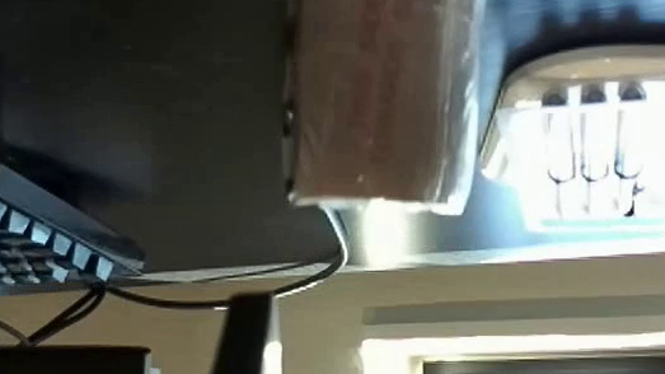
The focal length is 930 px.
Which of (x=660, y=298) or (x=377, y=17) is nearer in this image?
(x=377, y=17)

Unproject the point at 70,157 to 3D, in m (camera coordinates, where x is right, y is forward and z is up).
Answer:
(-0.135, 0.487, 0.015)

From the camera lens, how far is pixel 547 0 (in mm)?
307

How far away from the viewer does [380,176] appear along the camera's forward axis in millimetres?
232

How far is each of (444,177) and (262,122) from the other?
0.674 ft

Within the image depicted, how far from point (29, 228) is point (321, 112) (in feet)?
1.081

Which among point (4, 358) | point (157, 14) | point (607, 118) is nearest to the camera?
point (157, 14)

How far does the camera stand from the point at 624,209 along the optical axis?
44.5 centimetres

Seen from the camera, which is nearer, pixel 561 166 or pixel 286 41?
pixel 286 41

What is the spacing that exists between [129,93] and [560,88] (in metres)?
0.178

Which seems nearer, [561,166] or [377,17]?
[377,17]

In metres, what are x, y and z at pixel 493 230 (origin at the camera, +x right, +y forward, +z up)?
(0.110, 0.630, -0.030)

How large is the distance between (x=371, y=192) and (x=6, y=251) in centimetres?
37.0

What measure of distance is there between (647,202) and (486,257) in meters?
0.284

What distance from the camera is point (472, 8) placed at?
244mm

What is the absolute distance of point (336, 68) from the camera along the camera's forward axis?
0.234 meters

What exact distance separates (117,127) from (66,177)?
9.7 cm

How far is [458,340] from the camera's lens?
84.6cm

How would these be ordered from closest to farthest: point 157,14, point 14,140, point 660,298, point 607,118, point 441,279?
point 157,14 < point 607,118 < point 14,140 < point 660,298 < point 441,279

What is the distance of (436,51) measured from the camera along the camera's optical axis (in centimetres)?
23.5

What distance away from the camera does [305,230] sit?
0.638 m

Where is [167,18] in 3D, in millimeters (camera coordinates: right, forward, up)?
(-57, 328, 58)

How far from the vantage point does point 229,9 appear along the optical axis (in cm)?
32.1
